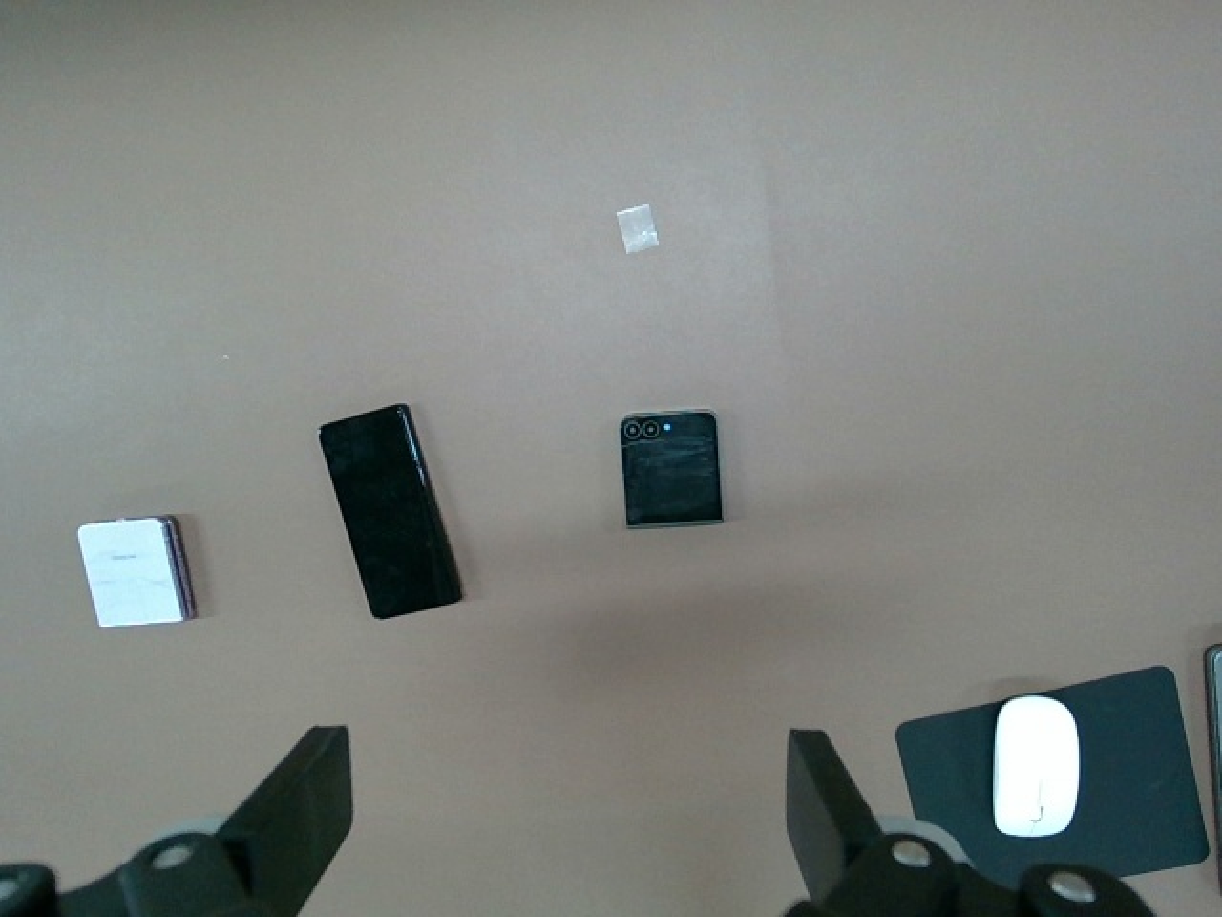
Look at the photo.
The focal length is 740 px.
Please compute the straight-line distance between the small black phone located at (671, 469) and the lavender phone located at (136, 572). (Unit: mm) 433 mm.
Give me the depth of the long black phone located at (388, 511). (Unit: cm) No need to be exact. 57 cm.
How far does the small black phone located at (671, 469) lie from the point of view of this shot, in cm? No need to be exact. 55 cm.
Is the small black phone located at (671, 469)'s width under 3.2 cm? Nope.
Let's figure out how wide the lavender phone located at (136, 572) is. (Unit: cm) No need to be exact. 8 cm.
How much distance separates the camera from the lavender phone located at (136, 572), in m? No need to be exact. 0.59 m.
